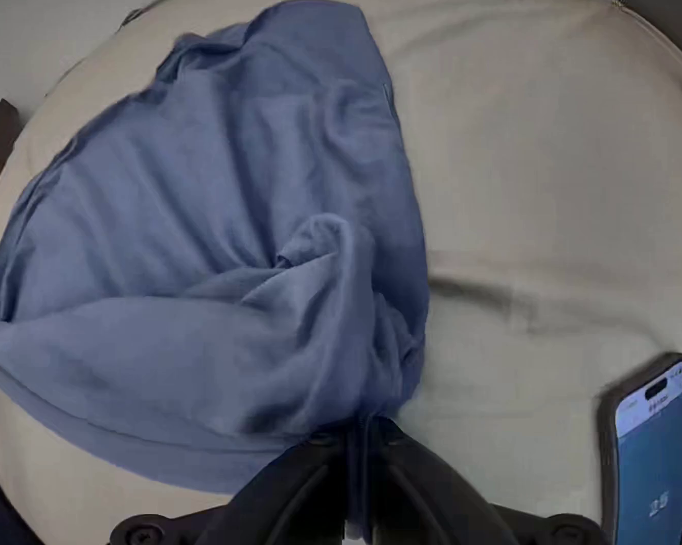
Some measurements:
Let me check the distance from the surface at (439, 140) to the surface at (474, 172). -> Approximately 1.2 inches.
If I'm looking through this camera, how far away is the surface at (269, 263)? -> Approximately 5.7 inches.
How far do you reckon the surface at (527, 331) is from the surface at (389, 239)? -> Approximately 3.2 inches.
